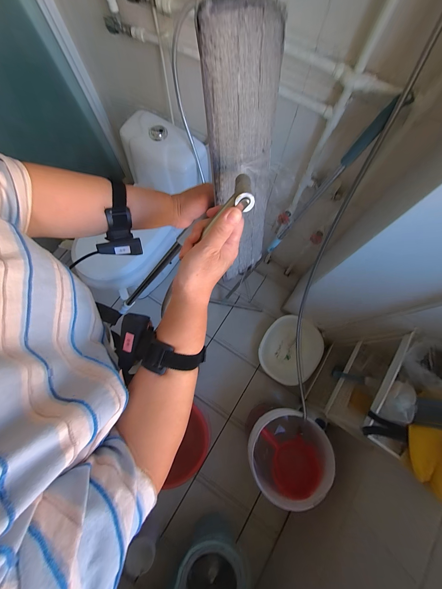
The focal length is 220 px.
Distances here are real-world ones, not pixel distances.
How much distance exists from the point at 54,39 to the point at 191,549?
83.35 inches

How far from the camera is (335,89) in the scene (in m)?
0.544

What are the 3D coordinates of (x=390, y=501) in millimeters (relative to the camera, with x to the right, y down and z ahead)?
(592, 721, 782)

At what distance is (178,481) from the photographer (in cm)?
97.4

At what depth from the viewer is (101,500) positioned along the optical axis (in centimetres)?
18.8

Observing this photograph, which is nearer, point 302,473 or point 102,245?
point 102,245

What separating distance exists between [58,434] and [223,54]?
0.367 m

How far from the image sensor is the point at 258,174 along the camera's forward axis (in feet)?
1.153

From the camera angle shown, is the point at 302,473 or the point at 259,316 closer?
the point at 302,473

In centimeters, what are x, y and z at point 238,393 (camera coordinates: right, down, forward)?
(9.6, 55.5, 125.4)

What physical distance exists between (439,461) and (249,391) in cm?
91.9

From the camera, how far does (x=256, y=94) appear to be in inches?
10.79

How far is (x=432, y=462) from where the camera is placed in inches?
22.86

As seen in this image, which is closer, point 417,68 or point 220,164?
point 220,164

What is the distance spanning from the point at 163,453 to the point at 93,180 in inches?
14.70

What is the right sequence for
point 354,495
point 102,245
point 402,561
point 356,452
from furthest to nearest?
point 356,452 → point 354,495 → point 402,561 → point 102,245

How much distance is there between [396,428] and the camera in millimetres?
620

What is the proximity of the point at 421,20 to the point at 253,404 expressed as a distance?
4.807 ft

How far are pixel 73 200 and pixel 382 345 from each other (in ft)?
3.588

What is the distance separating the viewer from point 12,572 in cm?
13.0

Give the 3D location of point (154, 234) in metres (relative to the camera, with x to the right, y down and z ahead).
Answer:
(-0.263, -0.237, 0.890)

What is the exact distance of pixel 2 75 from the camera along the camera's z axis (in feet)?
3.596

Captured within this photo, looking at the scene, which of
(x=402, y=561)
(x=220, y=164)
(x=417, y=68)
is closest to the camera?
(x=220, y=164)
